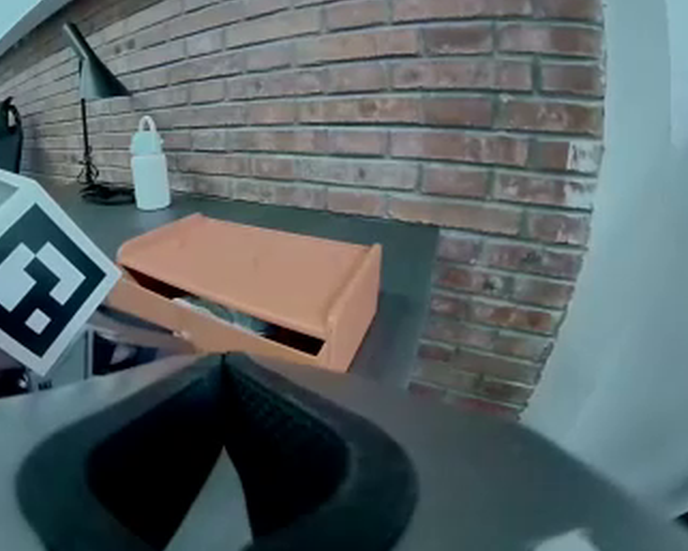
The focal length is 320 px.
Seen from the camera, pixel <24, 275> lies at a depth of 96 mm.
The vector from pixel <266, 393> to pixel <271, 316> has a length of 163 mm.
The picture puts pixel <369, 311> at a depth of 357 mm.
